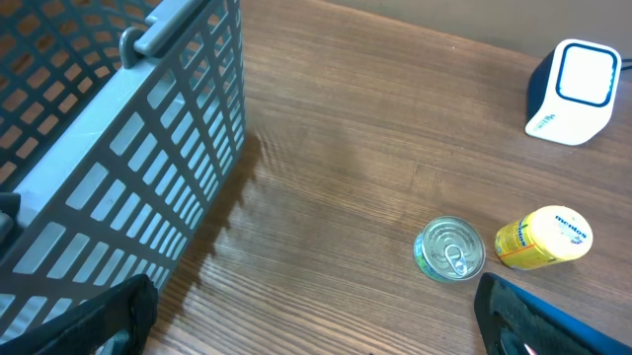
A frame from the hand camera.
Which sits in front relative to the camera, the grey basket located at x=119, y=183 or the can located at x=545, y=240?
The grey basket.
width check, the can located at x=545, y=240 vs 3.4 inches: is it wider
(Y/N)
N.
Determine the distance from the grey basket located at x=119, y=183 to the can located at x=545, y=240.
Approximately 38.2 centimetres.
